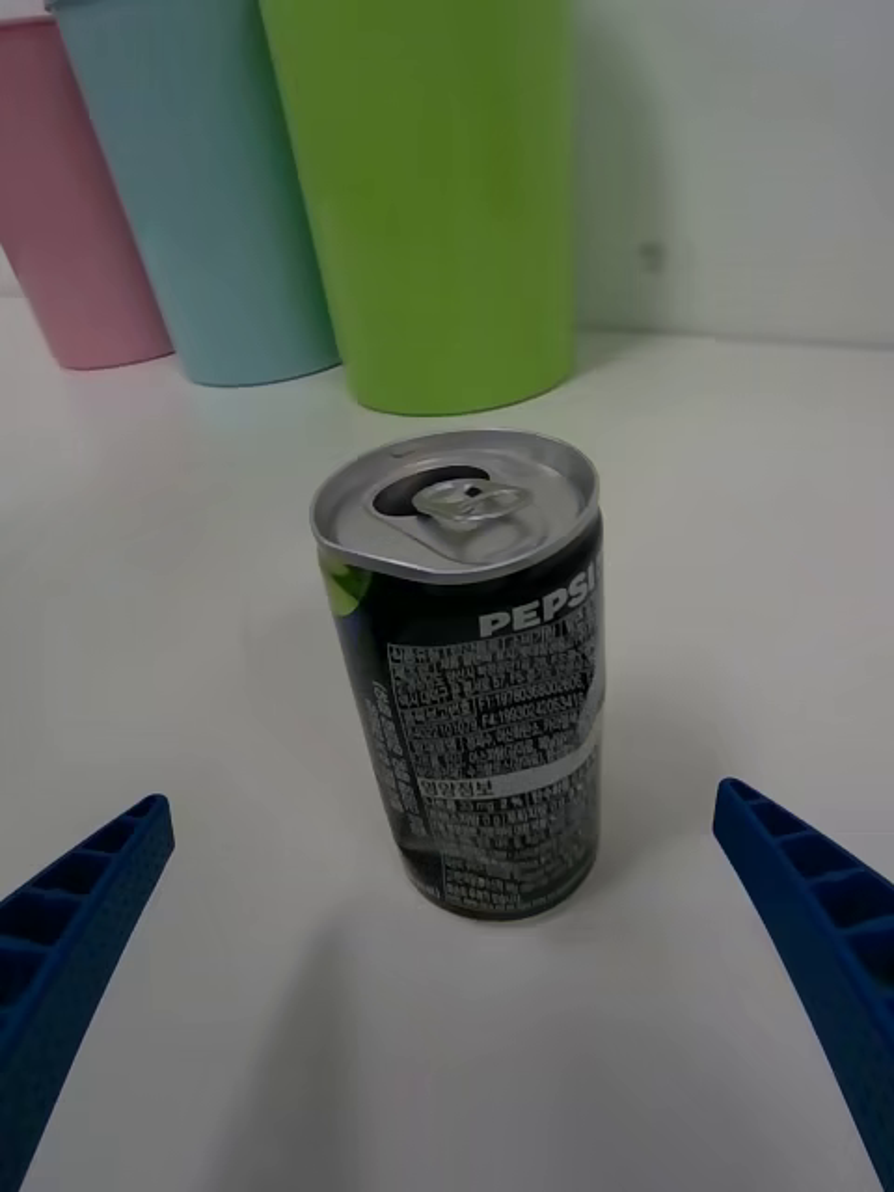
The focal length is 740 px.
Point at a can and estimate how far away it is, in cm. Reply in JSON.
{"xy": [468, 669], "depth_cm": 12.5}
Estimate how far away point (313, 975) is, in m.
0.168
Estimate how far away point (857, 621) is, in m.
0.241
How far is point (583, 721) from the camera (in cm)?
14.3
